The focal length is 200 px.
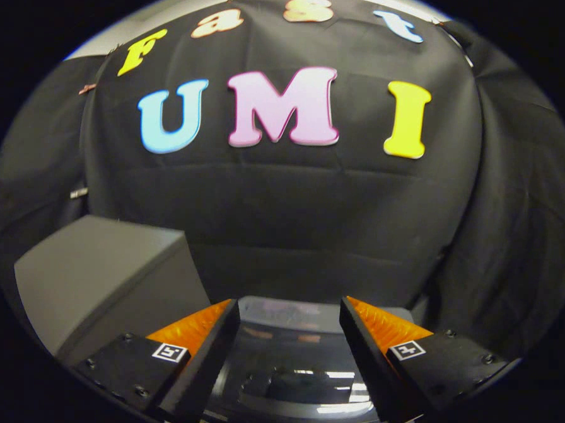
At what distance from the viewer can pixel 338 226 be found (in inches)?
27.70

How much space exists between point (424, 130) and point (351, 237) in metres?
0.53

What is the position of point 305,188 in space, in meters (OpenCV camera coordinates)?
(0.076, -0.088, 0.671)

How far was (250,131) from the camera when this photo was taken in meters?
0.62

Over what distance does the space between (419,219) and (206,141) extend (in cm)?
85.4

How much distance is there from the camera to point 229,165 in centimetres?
68.1

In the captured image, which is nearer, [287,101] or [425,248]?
[287,101]

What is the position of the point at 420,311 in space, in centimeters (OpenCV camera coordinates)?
(72.7, 61.0, 75.6)

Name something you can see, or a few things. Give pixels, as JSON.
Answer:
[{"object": "plain grey box-shaped block", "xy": [100, 279]}, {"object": "washing machine", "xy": [296, 380]}]

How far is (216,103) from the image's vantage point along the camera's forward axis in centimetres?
59.2

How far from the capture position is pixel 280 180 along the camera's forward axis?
675mm

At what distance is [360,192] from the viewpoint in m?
0.64

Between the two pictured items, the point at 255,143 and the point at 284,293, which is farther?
the point at 284,293

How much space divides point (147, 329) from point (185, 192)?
66.6 cm

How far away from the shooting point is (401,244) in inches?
27.16

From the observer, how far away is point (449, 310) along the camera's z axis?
1.802ft

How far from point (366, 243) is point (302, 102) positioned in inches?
24.28

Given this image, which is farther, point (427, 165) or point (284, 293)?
point (284, 293)
